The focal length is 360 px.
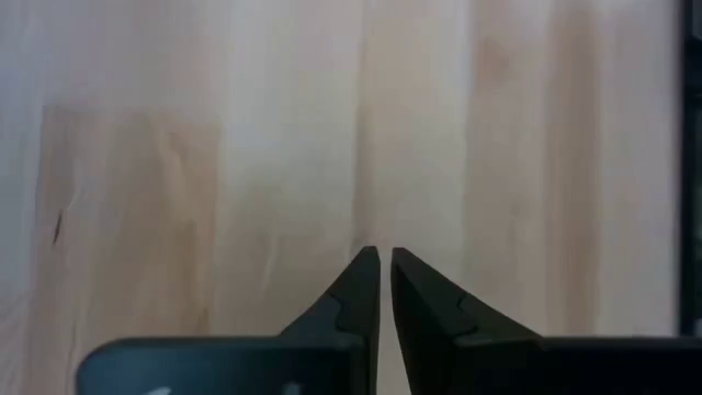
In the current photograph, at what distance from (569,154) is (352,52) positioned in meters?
0.110

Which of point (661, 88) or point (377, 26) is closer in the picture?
point (377, 26)

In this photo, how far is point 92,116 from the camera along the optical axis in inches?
3.64

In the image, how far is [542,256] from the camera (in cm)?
15.2

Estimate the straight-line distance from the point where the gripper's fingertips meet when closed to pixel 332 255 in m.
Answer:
0.019

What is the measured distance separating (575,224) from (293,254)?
0.129 m

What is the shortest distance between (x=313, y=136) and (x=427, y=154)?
0.043 m

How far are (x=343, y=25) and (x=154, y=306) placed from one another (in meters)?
0.105

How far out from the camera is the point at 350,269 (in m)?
0.088

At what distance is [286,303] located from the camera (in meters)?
0.111

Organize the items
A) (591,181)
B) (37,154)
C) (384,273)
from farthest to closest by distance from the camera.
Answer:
(591,181) → (384,273) → (37,154)

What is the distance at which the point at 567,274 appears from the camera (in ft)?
0.518

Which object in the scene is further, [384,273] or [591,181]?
[591,181]

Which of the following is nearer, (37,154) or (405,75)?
(37,154)

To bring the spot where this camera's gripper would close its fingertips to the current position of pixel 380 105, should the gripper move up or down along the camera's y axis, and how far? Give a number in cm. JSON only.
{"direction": "up", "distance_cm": 5.2}

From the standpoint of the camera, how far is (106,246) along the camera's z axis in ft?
0.306

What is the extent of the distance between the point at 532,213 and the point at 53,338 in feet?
0.546

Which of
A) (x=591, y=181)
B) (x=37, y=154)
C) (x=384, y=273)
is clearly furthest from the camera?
(x=591, y=181)

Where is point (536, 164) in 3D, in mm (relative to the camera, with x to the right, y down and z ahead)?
(78, -16, 152)

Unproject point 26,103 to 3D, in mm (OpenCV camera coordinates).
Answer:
(-81, -24, 87)

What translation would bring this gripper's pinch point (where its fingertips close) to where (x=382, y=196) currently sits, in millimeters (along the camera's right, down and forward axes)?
(0, -20, 14)

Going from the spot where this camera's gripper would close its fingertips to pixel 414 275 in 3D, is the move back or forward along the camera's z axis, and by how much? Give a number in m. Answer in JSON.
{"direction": "back", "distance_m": 0.026}

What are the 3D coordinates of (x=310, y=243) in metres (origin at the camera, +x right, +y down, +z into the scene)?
(-0.014, 0.013, 0.114)

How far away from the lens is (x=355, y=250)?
0.120 meters

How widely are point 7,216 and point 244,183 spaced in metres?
0.056

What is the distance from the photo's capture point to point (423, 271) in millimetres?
87

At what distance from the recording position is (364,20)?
0.122 meters
